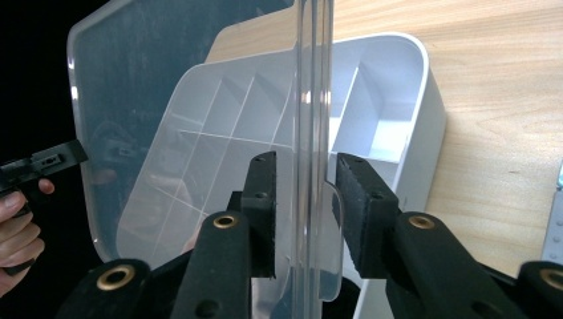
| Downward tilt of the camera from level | 46 deg |
